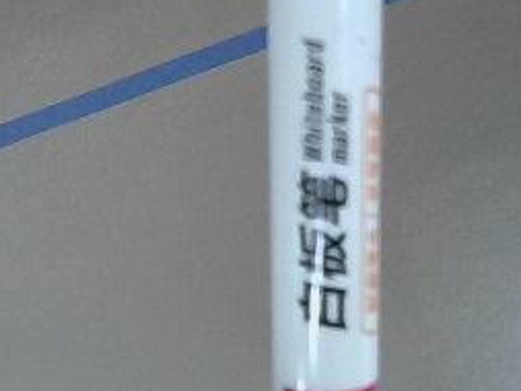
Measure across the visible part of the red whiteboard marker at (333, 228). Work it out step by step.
Physical size: about 1.4 cm
Edges: (270, 228), (379, 228)
Size in the image = 379 - 270 = 109 px
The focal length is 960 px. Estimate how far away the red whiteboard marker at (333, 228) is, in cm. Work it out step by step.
Distance = focal length * physical size / size in the image = 960 * 1.4 / 109 = 12.3 cm
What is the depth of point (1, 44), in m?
0.322
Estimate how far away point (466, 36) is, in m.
0.362
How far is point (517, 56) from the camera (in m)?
0.376
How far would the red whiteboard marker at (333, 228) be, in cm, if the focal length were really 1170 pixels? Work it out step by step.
Distance = focal length * physical size / size in the image = 1170 * 1.4 / 109 = 15.0 cm
